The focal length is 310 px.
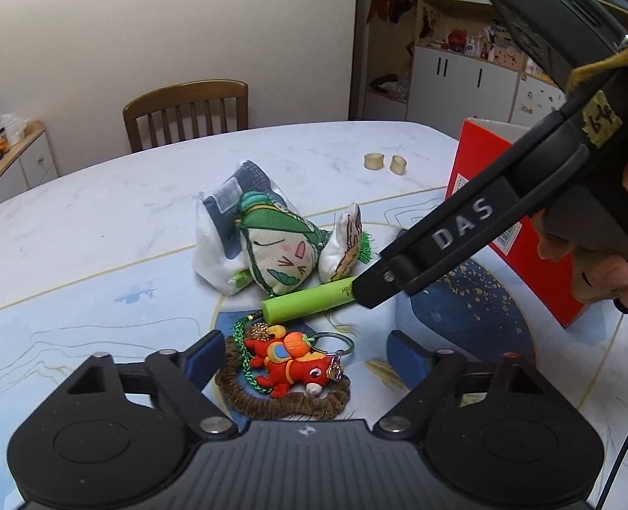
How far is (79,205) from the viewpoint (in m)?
0.32

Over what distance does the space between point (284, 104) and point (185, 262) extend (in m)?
1.12

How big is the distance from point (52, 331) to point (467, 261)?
1.224 feet

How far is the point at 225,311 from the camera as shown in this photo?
210 millimetres

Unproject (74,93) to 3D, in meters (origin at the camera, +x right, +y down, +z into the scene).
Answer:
(-0.832, -0.577, 0.709)

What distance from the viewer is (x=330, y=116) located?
4.307 ft

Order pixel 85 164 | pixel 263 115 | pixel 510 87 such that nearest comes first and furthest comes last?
pixel 85 164 → pixel 263 115 → pixel 510 87

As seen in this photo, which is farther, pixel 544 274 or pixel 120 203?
pixel 120 203

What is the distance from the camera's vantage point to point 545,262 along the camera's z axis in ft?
0.72

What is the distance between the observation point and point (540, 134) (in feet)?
0.21

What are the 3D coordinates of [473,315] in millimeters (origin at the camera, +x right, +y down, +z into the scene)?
(126, 47, 215)

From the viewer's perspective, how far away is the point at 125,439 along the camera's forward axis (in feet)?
0.15

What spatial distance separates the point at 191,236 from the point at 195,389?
8.81 inches

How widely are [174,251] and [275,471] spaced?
24.7 centimetres

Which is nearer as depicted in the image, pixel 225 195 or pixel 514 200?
pixel 514 200

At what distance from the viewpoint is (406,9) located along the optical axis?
7.120 ft

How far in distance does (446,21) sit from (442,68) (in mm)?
624

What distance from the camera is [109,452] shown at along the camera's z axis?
0.136ft

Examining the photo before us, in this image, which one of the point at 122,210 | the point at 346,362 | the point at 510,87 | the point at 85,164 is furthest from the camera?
the point at 510,87

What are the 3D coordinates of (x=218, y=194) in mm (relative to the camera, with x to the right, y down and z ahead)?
(-66, -42, 203)

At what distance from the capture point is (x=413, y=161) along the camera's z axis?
1.451 feet

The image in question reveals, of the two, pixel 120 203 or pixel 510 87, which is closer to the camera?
pixel 120 203

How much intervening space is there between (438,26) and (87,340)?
119.07 inches
